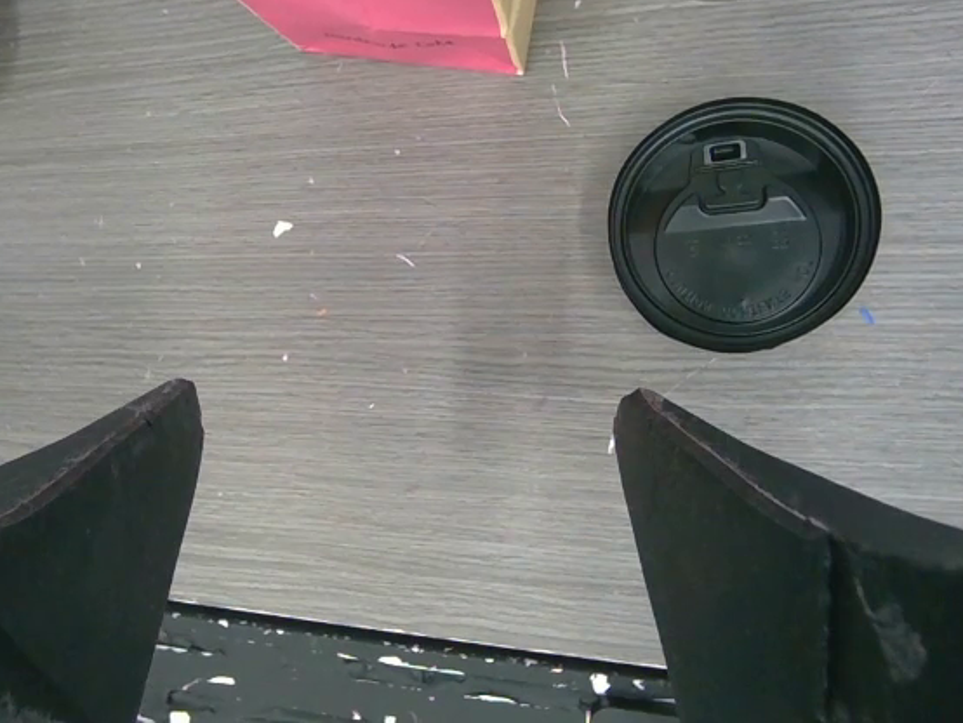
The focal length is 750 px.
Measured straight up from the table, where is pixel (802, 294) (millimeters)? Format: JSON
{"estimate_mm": 35}
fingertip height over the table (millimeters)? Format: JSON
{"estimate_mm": 194}
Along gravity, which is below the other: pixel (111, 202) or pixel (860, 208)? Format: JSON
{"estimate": "pixel (111, 202)"}
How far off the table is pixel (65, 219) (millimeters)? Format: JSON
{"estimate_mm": 0}
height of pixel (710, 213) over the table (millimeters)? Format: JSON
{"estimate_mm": 34}
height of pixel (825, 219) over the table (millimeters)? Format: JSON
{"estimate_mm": 35}
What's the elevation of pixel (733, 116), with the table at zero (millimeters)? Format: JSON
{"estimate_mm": 39}
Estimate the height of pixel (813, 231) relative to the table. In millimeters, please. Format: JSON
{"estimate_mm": 35}
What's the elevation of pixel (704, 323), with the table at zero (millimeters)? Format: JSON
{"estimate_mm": 34}
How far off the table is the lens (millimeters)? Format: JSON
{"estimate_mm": 338}
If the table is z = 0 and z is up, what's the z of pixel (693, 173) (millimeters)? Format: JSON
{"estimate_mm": 34}
